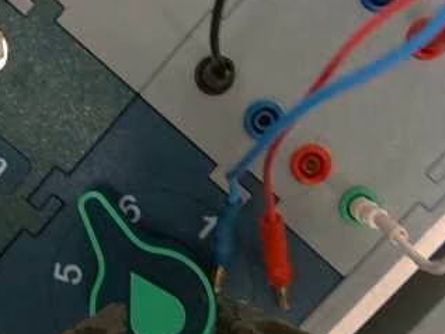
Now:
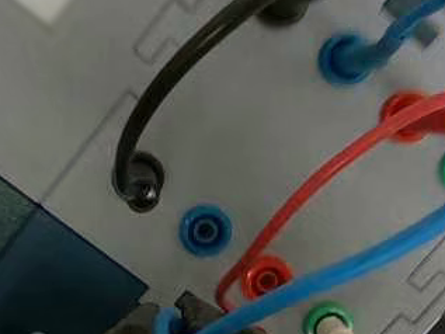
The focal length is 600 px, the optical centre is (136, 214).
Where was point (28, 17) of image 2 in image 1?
out of view
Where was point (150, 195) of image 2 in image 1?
[224, 89]
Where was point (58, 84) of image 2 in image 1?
[159, 2]
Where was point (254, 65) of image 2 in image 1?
out of view
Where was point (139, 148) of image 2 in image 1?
[217, 53]
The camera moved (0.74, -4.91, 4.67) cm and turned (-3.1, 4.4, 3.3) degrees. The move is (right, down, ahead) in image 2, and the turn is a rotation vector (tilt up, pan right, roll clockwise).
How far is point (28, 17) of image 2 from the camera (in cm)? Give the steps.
In image 1: out of view, so can't triangulate
Depth ≈ 14.4 cm
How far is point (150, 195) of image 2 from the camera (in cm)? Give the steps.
In image 1: (224, 89)
Lens distortion: small
Corrected for the turn = (224, 89) rotated by (3.1, -4.4, -3.3) degrees = (170, 52)
Parallax in y = 52 − 195 = -143 px
Pixels from centre = 52 − 214 = -162 px
Depth = (focal length × move down − pixels from centre × move ahead) ÷ parallax = (600 × (-4.91) − (-162) × 4.67) ÷ (-143) = (-2946 − (-756.54)) ÷ (-143) = -2189.46 ÷ (-143) = 15.3 cm
